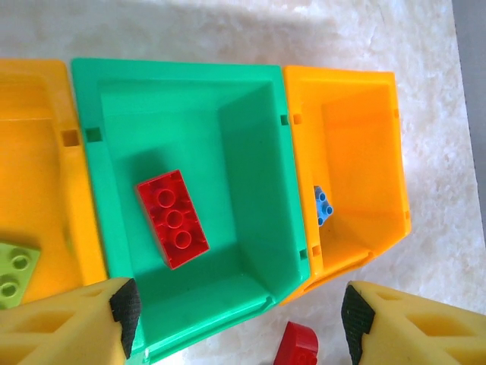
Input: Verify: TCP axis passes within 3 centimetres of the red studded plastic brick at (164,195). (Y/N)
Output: N
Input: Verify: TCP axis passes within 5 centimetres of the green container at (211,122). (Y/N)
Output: Y
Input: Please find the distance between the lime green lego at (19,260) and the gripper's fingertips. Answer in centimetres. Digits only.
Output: 15.6
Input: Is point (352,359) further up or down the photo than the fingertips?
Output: down
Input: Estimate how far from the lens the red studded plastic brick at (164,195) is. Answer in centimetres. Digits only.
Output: 21.0
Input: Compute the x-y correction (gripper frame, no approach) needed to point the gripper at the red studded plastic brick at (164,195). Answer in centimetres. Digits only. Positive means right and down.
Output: -5.3, 2.7
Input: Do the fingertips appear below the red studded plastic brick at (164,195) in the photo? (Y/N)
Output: Y
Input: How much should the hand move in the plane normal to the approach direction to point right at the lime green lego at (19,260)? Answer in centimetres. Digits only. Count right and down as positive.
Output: -13.2, 4.6
